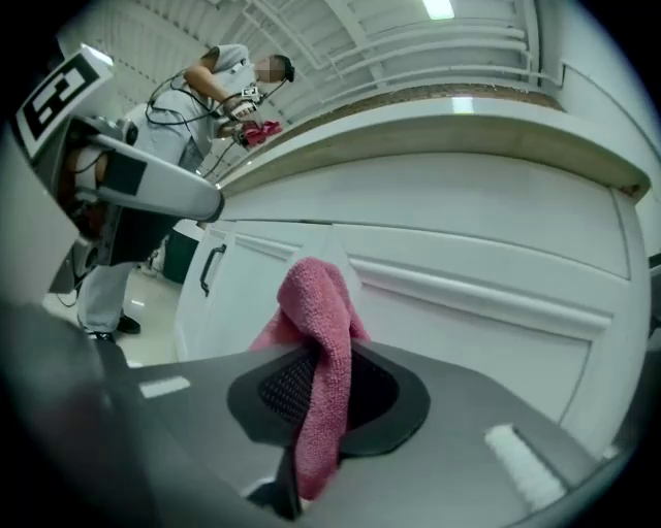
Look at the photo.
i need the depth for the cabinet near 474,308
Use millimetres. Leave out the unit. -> 74
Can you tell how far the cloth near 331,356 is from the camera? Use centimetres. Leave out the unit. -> 8.4
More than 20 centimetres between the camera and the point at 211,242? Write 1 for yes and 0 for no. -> 1
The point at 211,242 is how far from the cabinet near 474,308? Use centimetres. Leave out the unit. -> 58.6
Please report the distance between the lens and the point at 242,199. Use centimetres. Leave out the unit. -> 36.8
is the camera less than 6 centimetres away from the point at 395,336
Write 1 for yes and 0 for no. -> 0
